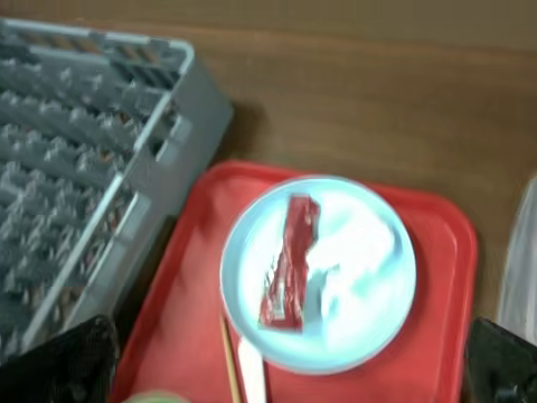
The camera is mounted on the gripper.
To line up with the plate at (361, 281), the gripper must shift right.
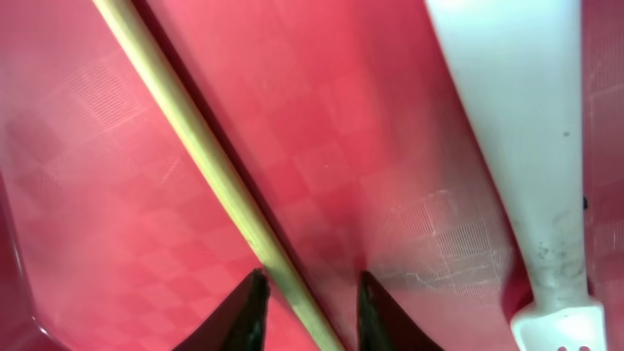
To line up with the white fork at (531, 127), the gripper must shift right.
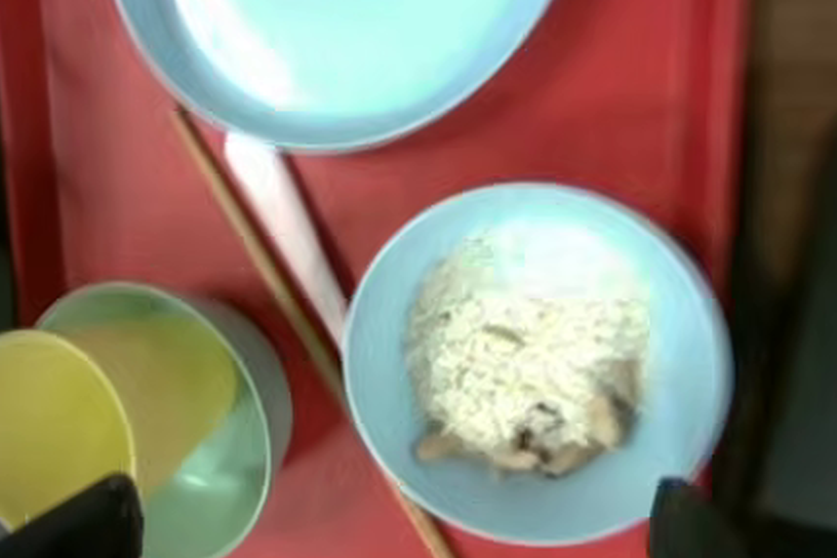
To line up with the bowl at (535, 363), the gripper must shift right.
